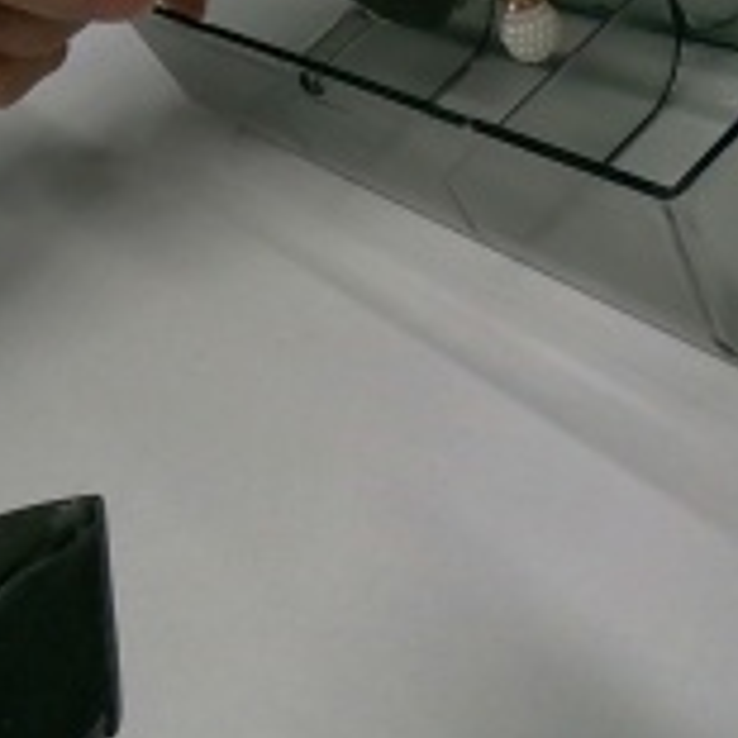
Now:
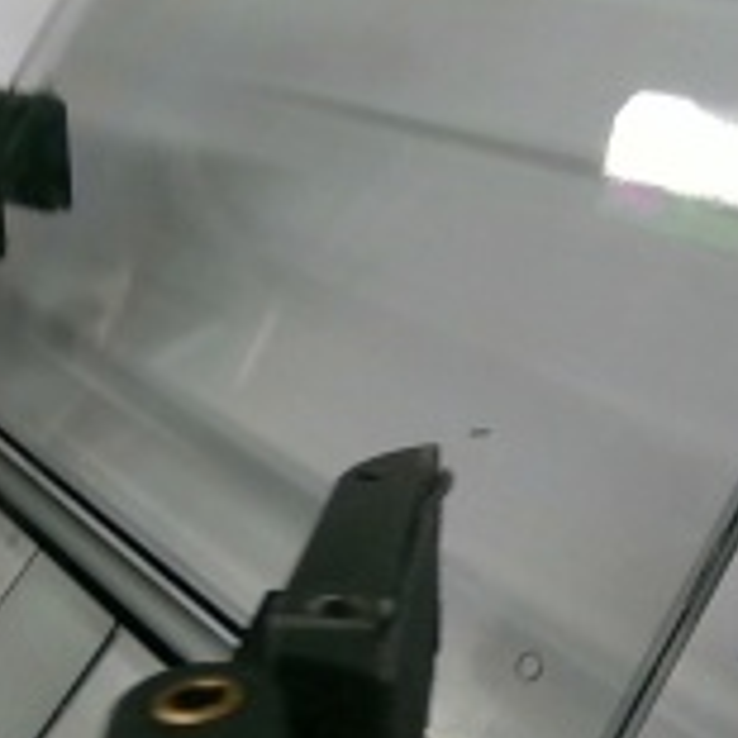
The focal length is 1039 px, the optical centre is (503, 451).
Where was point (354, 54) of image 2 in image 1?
out of view
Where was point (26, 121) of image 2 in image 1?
moved
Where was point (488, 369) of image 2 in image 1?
out of view
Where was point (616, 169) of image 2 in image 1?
out of view
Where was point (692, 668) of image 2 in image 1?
out of view
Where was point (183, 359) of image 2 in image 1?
out of view
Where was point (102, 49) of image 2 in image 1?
out of view
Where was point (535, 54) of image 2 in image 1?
out of view
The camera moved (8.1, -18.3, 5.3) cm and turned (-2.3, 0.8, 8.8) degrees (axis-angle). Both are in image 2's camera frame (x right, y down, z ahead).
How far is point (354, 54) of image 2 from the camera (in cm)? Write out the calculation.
Match in image 1: out of view, so can't triangulate
Estimated depth ≈ 25.8 cm
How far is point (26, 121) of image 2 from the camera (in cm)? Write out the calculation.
Match in image 1: it moved, so can't triangulate
Estimated depth ≈ 21.2 cm
